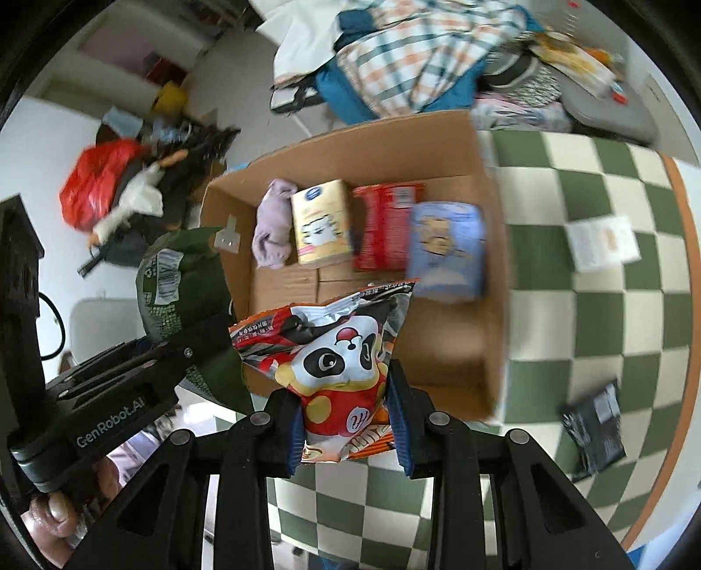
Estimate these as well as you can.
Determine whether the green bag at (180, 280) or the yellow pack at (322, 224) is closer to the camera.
The green bag
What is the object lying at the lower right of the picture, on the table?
A small black packet
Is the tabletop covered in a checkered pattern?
Yes, the tabletop has a checkered pattern.
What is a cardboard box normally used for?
A cardboard box is normally used for storing or transporting items.
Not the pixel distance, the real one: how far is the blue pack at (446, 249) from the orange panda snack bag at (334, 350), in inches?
7.5 in
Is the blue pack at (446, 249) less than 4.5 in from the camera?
No
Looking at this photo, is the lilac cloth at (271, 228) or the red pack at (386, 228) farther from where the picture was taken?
The lilac cloth
